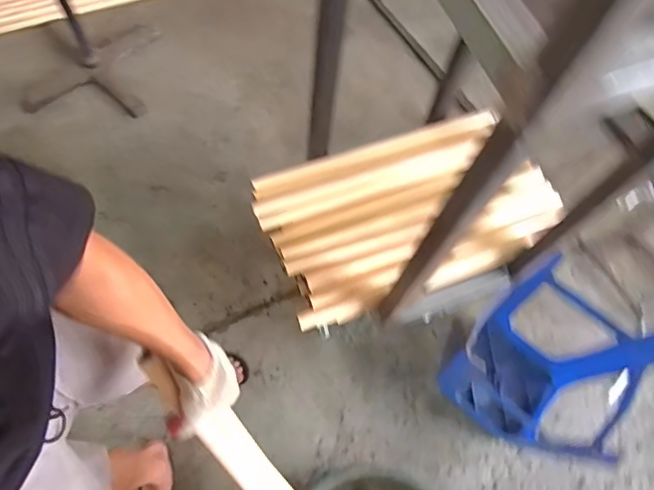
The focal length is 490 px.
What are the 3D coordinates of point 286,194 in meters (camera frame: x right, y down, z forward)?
(-0.088, -0.107, 1.044)

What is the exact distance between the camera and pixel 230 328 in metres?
1.414

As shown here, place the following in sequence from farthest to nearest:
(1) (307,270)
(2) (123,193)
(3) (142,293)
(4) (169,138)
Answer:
(4) (169,138) > (2) (123,193) > (1) (307,270) > (3) (142,293)

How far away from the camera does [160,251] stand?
1.486 metres

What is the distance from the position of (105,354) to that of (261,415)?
2.494 ft

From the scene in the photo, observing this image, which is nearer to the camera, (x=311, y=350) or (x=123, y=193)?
(x=311, y=350)

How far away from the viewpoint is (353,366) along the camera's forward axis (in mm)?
1379

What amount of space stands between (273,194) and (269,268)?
1.631ft

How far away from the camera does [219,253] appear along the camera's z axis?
1.509 meters

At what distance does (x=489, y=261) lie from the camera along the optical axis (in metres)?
1.041

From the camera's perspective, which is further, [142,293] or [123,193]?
[123,193]

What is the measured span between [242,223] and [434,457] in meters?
0.859

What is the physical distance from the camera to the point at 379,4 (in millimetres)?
2109

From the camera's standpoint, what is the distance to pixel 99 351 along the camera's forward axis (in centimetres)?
65.5

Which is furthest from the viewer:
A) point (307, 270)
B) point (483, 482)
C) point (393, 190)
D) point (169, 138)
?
point (169, 138)

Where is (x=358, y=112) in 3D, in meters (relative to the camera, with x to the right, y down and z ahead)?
(0.089, -0.380, 1.423)

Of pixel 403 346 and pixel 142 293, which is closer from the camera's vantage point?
pixel 142 293

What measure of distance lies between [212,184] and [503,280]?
0.941 metres

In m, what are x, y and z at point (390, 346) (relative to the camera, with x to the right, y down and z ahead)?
(0.177, 0.283, 1.387)

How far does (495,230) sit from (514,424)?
579 millimetres

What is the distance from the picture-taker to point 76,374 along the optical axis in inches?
25.48

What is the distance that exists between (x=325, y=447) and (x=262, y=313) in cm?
40.2

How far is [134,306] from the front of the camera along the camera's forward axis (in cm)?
43.7
